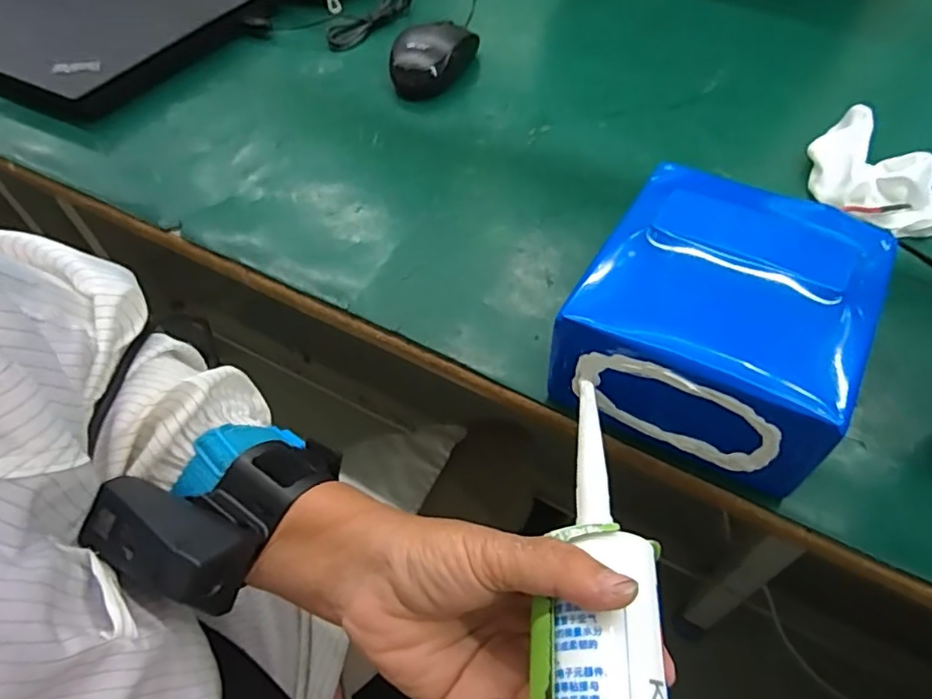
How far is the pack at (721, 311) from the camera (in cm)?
33.3
